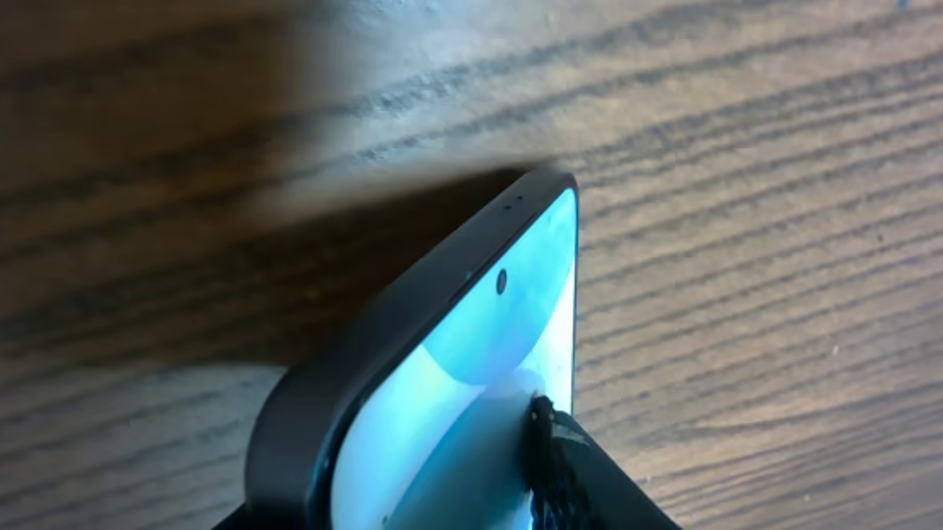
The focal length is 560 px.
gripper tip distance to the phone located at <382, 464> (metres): 0.044
